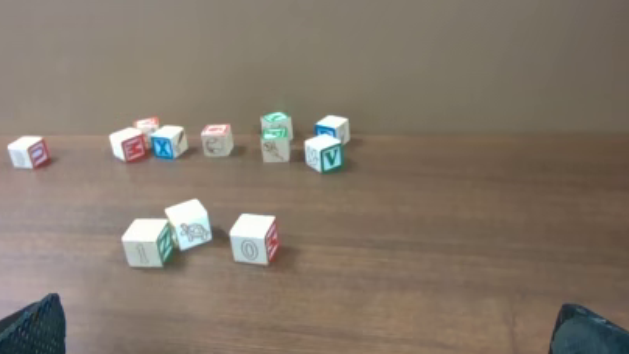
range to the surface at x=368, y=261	413 mm
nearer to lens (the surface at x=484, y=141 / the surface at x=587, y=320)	the surface at x=587, y=320
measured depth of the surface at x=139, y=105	672 mm
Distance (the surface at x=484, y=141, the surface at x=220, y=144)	309 mm
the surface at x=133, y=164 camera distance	601 mm
